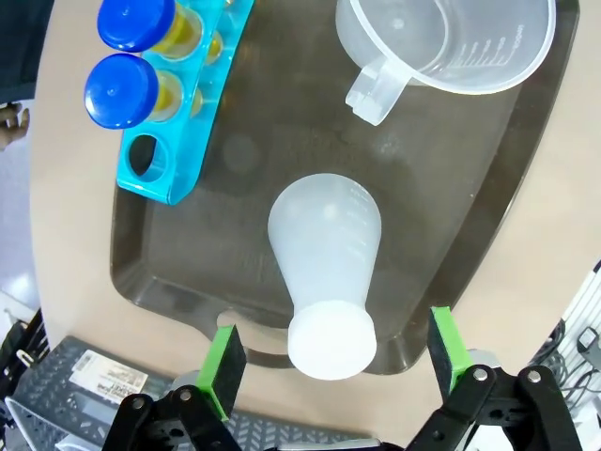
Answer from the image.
How far back from the lens is the tray at (470, 215)?
about 0.255 meters
Measure how far point (226, 351) and the basket label at (108, 377) are from each other.
about 0.292 meters
Taking depth into account, what's the distance between the tray at (470, 215) and the conical flask at (325, 268)?
about 0.158 meters
Of point (226, 351) and point (309, 17), which is a longer way from the camera?
point (309, 17)
If I drew a straight line from point (311, 303) to point (309, 17), how long would it be?
about 0.186 meters
What's the distance from my viewpoint to the conical flask at (325, 268)?
about 0.164 meters
More than 0.1 meters between the camera and the basket label at (108, 377)? (yes/no)
yes
